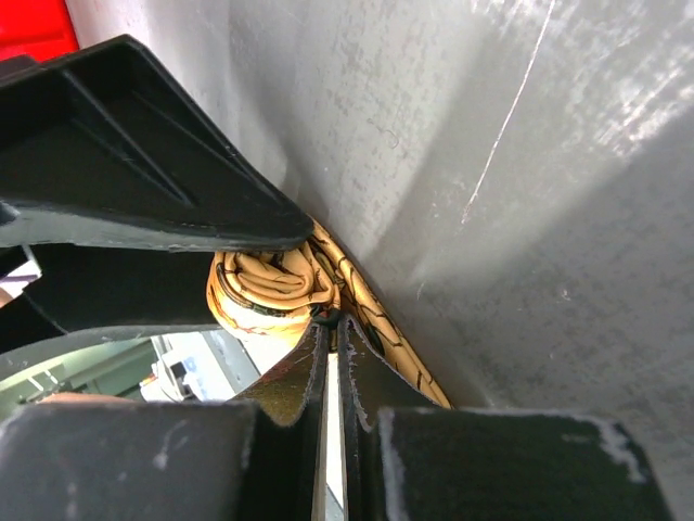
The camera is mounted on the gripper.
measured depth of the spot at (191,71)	18.4 cm.
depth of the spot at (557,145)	6.8 cm.
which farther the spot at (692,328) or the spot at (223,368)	The spot at (223,368).
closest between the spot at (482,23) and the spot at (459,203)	The spot at (482,23).
